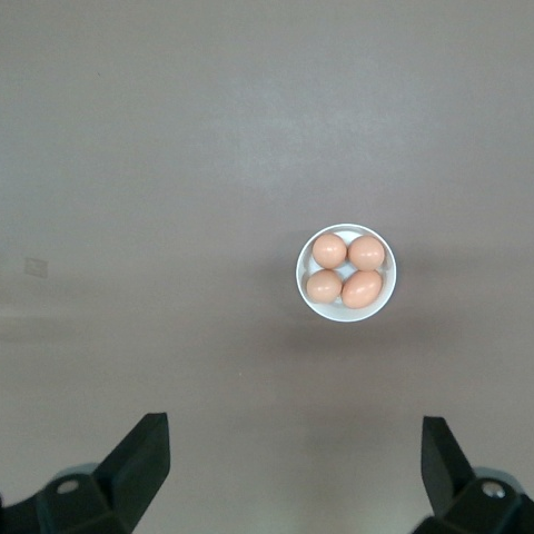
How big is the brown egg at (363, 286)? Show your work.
True size ≈ 5.4 cm
Opposite edges: (345, 305), (377, 273)
Size in pixels = √((377 - 345)² + (305 - 273)²) = 45 px
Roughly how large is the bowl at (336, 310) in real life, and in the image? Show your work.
True size ≈ 12.1 cm
Opposite edges: (296, 273), (395, 273)
Size in pixels = 395 - 296 = 99 px
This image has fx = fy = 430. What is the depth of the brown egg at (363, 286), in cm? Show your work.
Depth = focal length · true size / size in pixels = 430 · 5.4 / 45 = 51.6 cm
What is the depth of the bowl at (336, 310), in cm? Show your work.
Depth = focal length · true size / size in pixels = 430 · 12.1 / 99 = 52.6 cm
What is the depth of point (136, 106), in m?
0.527
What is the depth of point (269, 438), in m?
0.606
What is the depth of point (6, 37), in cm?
51.4
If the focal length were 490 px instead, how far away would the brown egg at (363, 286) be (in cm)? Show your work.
Depth = focal length · true size / size in pixels = 490 · 5.4 / 45 = 58.8 cm
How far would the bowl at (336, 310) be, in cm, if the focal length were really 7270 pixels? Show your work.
Depth = focal length · true size / size in pixels = 7270 · 12.1 / 99 = 888.6 cm
